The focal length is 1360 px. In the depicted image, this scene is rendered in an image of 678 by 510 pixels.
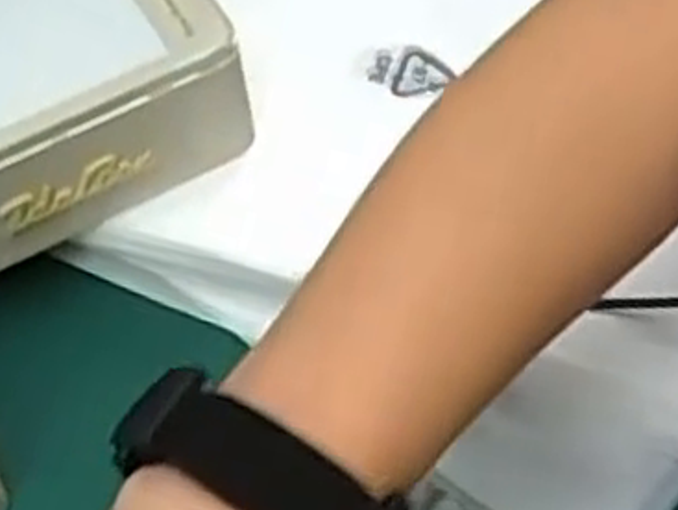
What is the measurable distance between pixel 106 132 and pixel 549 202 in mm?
202

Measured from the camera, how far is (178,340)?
1.595 ft

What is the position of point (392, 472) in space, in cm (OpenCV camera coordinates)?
(1.1, 4.6, 29.3)

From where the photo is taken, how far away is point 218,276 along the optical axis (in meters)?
0.480

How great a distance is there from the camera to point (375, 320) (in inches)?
11.57

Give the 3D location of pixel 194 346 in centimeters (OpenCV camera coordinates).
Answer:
(-5.1, 3.2, 48.5)

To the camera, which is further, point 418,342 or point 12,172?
point 12,172

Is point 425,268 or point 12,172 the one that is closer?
point 425,268

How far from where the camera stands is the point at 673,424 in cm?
43.2

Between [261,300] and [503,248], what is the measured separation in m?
0.190

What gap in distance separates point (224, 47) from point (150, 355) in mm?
112

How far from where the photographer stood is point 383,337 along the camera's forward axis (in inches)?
11.53

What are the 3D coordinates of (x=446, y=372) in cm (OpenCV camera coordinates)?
(2.3, 2.5, 29.6)

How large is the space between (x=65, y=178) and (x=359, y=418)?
207mm

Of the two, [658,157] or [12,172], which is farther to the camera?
[12,172]

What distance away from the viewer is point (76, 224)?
1.569 ft

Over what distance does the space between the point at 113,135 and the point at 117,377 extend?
0.277ft

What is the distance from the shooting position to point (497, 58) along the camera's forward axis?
0.337 m

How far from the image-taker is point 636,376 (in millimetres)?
433

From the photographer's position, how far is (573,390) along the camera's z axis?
16.95 inches

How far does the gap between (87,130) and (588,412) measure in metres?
0.189
